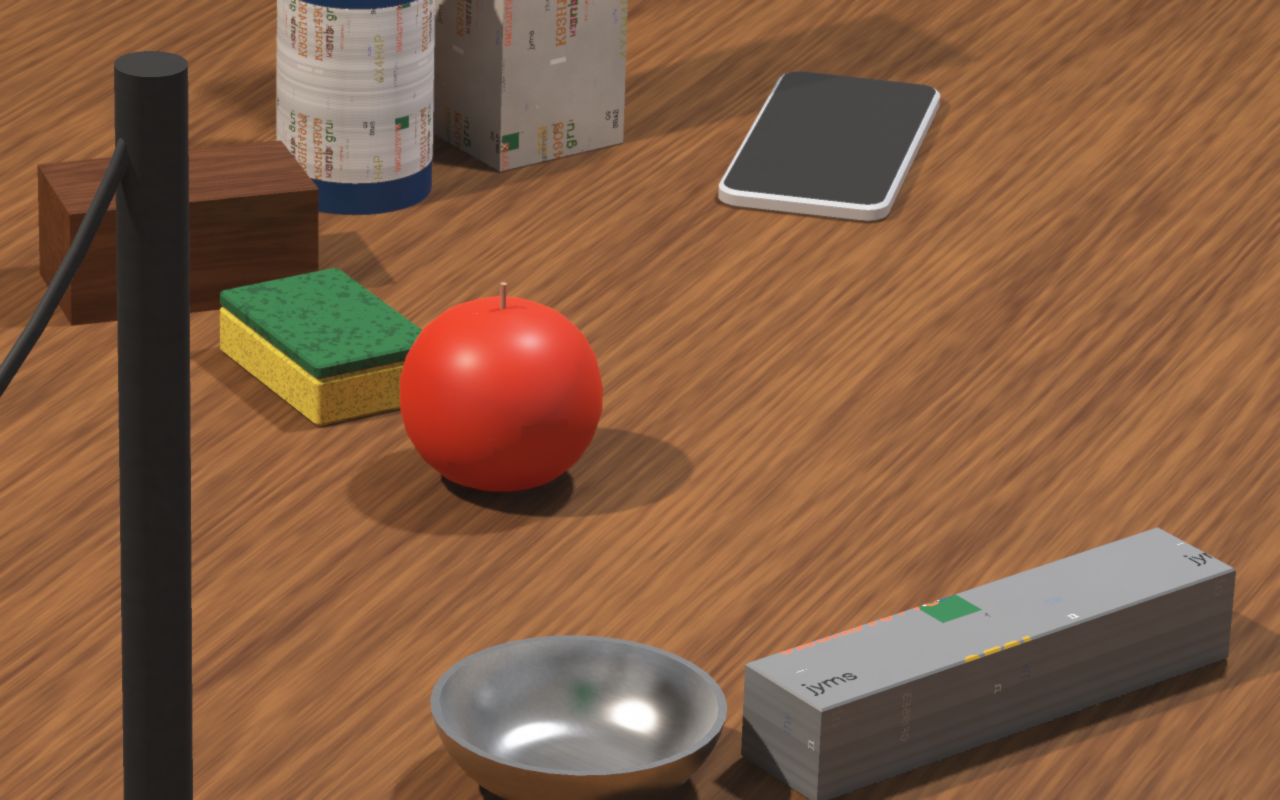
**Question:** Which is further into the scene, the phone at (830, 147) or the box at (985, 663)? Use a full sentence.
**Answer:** Checking the phone at (830, 147) against the box at (985, 663), the farther from the camera turns out to be the phone.

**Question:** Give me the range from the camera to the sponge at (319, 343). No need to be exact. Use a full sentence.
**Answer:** The camera's distance to the sponge at (319, 343) comes out to 1.9 m.

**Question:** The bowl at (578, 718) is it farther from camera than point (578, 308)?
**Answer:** no

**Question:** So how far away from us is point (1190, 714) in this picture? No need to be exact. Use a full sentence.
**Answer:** Measured from the camera, point (1190, 714) is 1.7 m away.

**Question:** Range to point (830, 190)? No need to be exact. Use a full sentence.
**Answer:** From the lens, point (830, 190) is about 2.2 m away.

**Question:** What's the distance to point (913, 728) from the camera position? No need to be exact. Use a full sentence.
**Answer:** Point (913, 728) lies at roughly 1.7 m from the camera.

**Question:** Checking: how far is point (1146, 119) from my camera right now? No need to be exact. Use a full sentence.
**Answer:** Point (1146, 119) sits 2.3 m from the camera.

